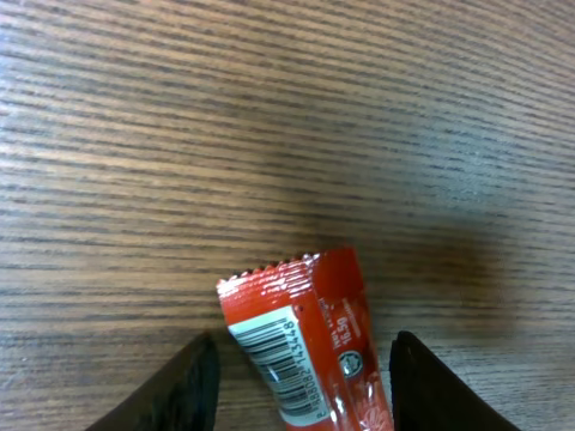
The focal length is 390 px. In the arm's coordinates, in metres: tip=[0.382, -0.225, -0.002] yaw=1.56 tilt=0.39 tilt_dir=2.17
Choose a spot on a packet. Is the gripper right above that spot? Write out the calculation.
Packet: at (294, 303)
Spot straight below the gripper: (302, 354)
Offset right in the image: about -0.003 m
Offset up in the image: about 0.015 m
Image right, in the arm's axes = (cos(yaw), sin(yaw)) = (cos(1.56), sin(1.56)) = (0.011, 1.000)
Image up, in the arm's axes = (-sin(yaw), cos(yaw)) = (-1.000, 0.011)
Move = offset right * image right + offset up * image up = -0.003 * (0.011, 1.000) + 0.015 * (-1.000, 0.011) = (-0.015, -0.003) m
Goal = tip + move = (0.382, -0.225) + (-0.015, -0.003) = (0.367, -0.228) m
Distance to move = sqrt((-0.015)^2 + (-0.003)^2) = 0.015 m
Lined up (within 0.02 m)? 0.015 < 0.02, so yes
